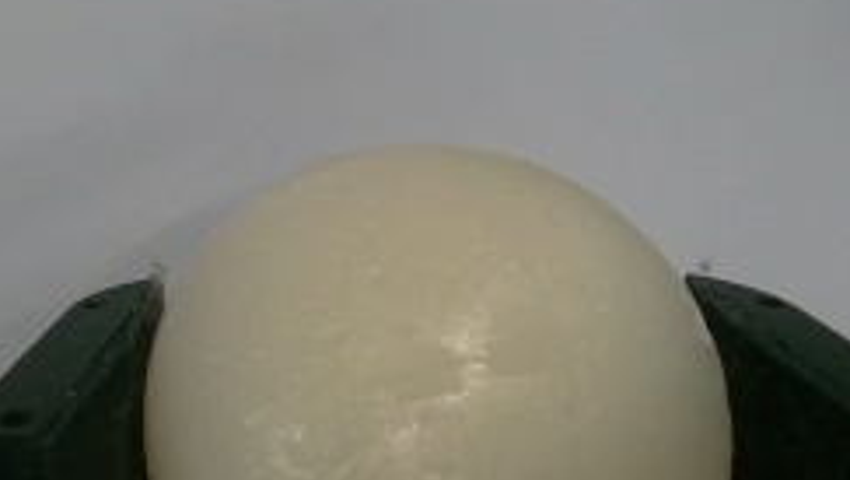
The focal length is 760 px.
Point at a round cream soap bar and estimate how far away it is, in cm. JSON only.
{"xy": [438, 411], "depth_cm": 7.2}
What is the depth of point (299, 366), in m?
0.08
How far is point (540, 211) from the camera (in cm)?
8.4
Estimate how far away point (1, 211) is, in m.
0.13
